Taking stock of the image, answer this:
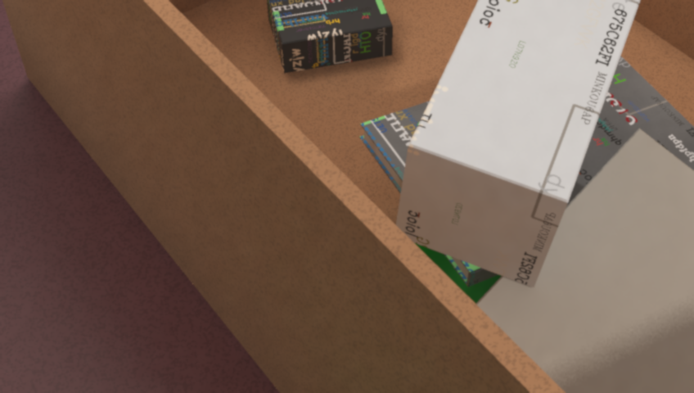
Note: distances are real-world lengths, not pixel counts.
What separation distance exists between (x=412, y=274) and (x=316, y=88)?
15.65 inches

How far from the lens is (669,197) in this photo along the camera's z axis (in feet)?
1.636

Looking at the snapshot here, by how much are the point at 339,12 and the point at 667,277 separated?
35.0cm

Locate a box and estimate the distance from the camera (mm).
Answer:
(329, 32), 735 mm

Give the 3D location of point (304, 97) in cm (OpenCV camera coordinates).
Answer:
(-3.0, -6.9, 73.2)

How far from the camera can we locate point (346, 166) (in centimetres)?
68.8

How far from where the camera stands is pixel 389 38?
2.451ft

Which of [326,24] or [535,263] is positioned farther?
[326,24]

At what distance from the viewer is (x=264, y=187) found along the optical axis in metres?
0.441

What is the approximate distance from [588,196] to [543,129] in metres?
0.069

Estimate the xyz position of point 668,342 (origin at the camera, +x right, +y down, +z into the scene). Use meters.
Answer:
(0.147, 0.067, 0.476)

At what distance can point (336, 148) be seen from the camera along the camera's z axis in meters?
0.699

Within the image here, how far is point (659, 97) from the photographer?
0.650 m

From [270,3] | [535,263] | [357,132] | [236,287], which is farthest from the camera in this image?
[270,3]

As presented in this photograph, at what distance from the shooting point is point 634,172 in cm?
50.4

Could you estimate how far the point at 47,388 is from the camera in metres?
0.585

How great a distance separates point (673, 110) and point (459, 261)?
7.20 inches
